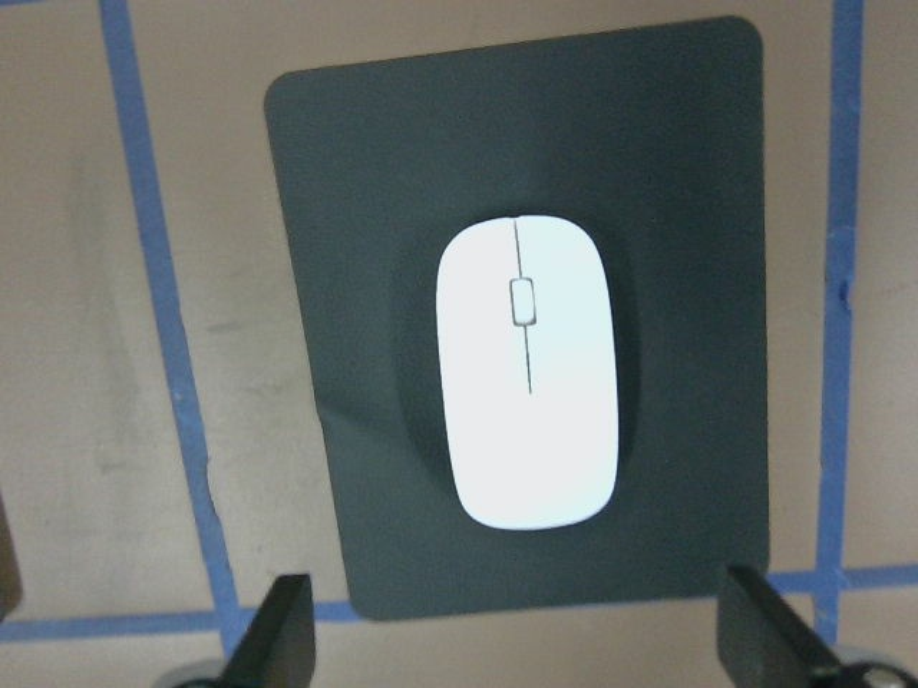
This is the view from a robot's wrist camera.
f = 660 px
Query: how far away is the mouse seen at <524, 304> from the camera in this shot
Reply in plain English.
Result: The estimated depth of the mouse seen at <524, 304> from the camera is 0.216m.
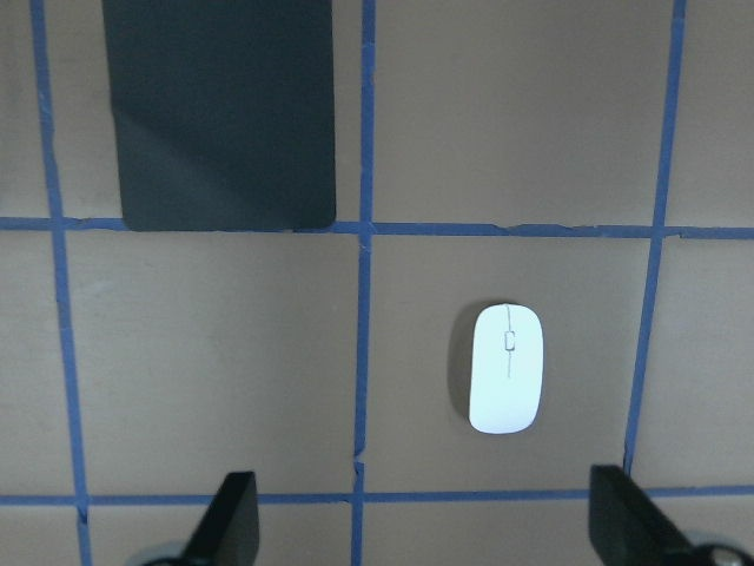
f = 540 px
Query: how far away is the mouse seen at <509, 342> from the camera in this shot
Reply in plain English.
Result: The estimated depth of the mouse seen at <509, 342> from the camera is 0.438m.
